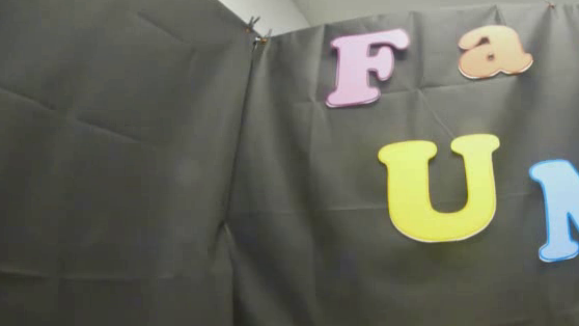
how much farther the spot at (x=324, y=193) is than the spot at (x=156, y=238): 14.6 cm
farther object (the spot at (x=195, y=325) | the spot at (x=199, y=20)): The spot at (x=199, y=20)
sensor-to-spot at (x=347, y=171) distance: 101.8 cm
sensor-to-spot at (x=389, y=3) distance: 255.7 cm
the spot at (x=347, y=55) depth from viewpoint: 120.7 cm
